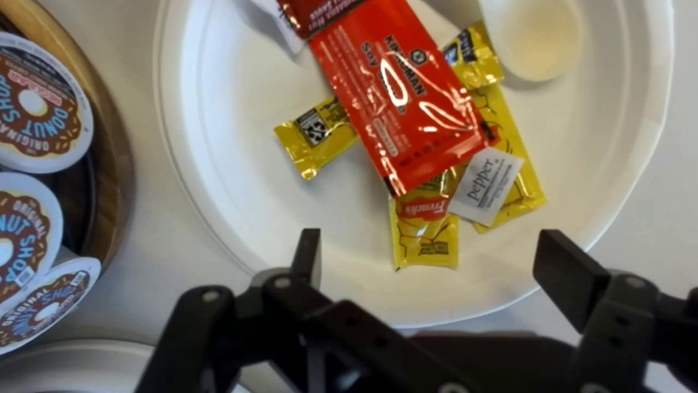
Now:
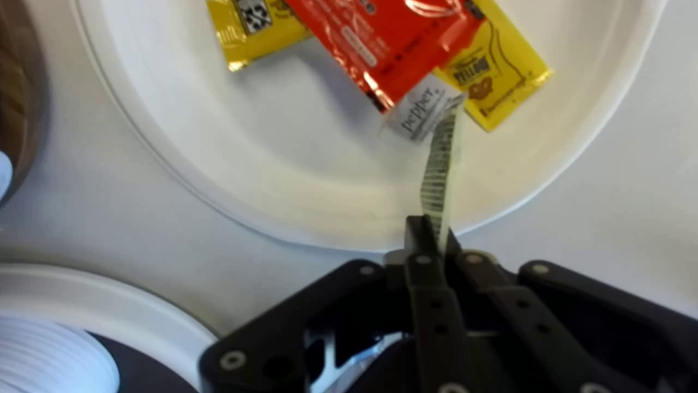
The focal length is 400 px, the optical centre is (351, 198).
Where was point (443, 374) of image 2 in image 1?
on the gripper
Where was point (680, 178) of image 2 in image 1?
out of view
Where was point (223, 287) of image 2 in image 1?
hidden
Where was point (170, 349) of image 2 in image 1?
out of view
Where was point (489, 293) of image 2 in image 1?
on the gripper
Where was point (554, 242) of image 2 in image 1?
hidden
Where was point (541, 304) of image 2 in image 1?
on the gripper
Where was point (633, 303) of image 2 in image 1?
on the gripper
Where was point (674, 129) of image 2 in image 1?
out of view
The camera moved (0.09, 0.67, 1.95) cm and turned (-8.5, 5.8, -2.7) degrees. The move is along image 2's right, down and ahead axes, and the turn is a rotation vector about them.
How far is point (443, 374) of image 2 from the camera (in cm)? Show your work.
Match in image 1: it moves with the camera, so can't triangulate
Depth ≈ 7.2 cm
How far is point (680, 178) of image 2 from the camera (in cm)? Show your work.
Match in image 1: out of view, so can't triangulate
Depth ≈ 21.4 cm
